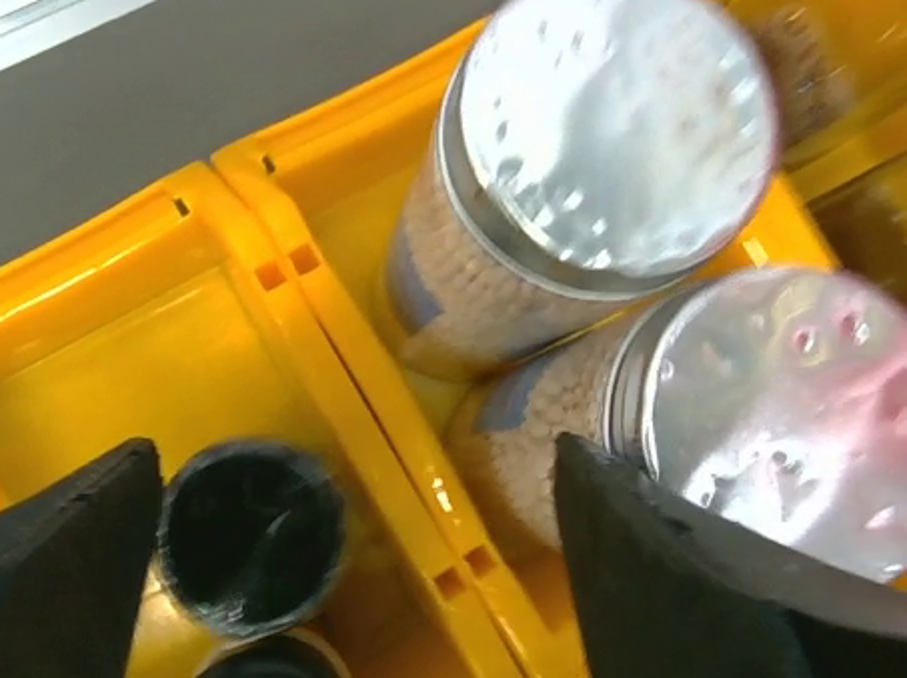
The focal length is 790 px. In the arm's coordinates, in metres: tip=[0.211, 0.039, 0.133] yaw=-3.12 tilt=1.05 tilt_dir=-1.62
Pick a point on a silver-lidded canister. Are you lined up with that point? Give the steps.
Silver-lidded canister: pixel (603, 145)
Going straight down, the gripper lands at: (332, 464)
Offset right in the image ≈ 0.039 m
Offset up in the image ≈ 0.051 m
Image right, in the arm's axes = (cos(yaw), sin(yaw)) = (cos(-3.12), sin(-3.12)) = (-1.000, -0.022)
Image up, in the arm's axes = (-sin(yaw), cos(yaw)) = (0.022, -1.000)
Move = offset right * image right + offset up * image up = 0.039 * (-1.000, -0.022) + 0.051 * (0.022, -1.000) = (-0.038, -0.052) m
Target = tip + move = (0.211, 0.039) + (-0.038, -0.052) = (0.173, -0.013) m
Length of the move = sqrt((-0.038)^2 + (-0.052)^2) = 0.064 m
Lined up (within 0.02 m)? 0.064 >= 0.02, so no
